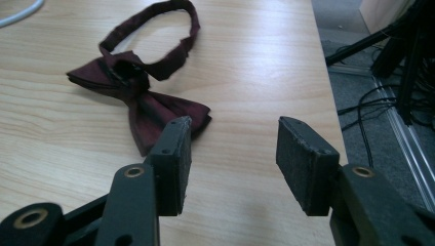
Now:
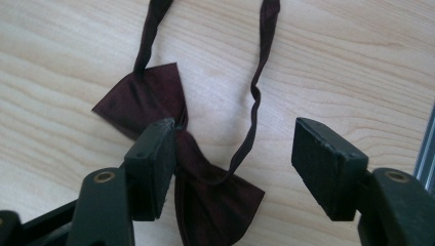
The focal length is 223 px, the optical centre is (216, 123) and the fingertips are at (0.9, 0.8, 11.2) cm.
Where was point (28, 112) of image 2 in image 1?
[12, 96]
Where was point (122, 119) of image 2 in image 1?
[91, 80]
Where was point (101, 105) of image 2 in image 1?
[74, 71]
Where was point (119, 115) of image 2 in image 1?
[89, 78]
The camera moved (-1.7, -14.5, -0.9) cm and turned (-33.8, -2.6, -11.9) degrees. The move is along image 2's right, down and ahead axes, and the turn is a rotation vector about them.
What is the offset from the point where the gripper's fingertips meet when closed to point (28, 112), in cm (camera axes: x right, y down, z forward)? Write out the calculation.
Same point in image 1: (12, 96)
Lens distortion: small
Without the rotation = (12, 96) rotated by (33.8, 2.6, 11.9) degrees = (-14, -126)
Parallax in y = -126 - 112 = -238 px
Pixels from centre = -126 - 123 = -249 px
Depth = (focal length * move down - pixels from centre * move ahead) / parallax = (223 * (-14.5) - (-249) * (-0.9)) / (-238) = (-3233.5 - 224.1) / (-238) = -3457.6 / (-238) = 14.5 cm
Right of the camera ≈ -12.4 cm
Down from the camera ≈ -0.7 cm
Offset = (right, down, depth) - fingertips = (-12.4, -0.7, 14.5) - (0.9, 0.8, 11.2) = (-13.3, -1.5, 3.3) cm
Between the fingers? no
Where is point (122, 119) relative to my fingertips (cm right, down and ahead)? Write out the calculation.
Same point in image 1: (91, 80)
Lens distortion: small
Without the rotation = (91, 80) rotated by (33.8, 2.6, 11.9) degrees = (87, -133)
Parallax in y = -133 - 119 = -252 px
Pixels from centre = -133 - 123 = -256 px
Depth = (focal length * move down - pixels from centre * move ahead) / parallax = (223 * (-14.5) - (-256) * (-0.9)) / (-252) = (-3233.5 - 230.4) / (-252) = -3463.9 / (-252) = 13.7 cm
Right of the camera = (x - centre x) * depth / focal length = (122 - 216) * 13.7 / 223 = -5.8 cm
Down from the camera = (y - centre y) * depth / focal length = (119 - 123) * 13.7 / 223 = -0.2 cm
Offset = (right, down, depth) - fingertips = (-5.8, -0.2, 13.7) - (0.9, 0.8, 11.2) = (-6.7, -1.0, 2.5) cm
Between the fingers? no
